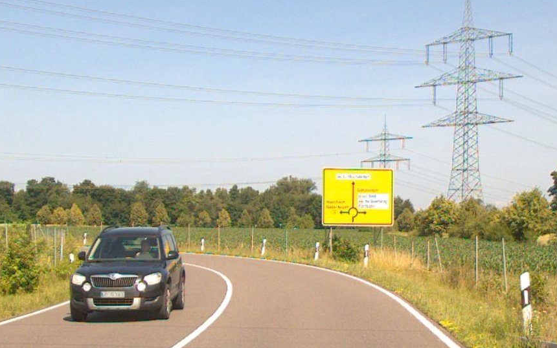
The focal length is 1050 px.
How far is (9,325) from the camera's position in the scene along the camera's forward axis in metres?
18.2

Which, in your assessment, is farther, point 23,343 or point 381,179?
point 381,179

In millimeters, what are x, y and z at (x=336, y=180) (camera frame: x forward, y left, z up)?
(49683, -2755, -271)

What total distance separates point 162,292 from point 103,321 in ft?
4.30

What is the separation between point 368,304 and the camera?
855 inches

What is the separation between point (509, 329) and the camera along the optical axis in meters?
14.2

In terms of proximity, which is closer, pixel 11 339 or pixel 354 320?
pixel 11 339

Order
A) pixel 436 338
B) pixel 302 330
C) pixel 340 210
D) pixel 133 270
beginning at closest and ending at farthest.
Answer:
pixel 436 338, pixel 302 330, pixel 133 270, pixel 340 210

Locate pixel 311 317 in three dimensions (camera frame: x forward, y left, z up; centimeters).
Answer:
(1875, -60, -247)

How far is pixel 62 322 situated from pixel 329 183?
31.8 m

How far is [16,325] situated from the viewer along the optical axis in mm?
18102

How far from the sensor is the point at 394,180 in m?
50.2

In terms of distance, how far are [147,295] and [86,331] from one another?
2727 millimetres

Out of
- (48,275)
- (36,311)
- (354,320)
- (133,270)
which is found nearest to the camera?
(354,320)

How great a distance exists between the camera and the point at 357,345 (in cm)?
1424

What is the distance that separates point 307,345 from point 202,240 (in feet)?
181

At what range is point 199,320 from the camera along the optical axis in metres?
18.3

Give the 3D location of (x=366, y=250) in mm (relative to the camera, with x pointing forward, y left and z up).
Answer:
(39886, -3355, -2798)

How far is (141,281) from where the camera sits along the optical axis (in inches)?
762

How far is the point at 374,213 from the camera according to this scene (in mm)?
50028

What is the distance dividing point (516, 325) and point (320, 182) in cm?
3488

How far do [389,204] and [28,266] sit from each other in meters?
24.6

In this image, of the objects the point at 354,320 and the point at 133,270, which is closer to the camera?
the point at 354,320
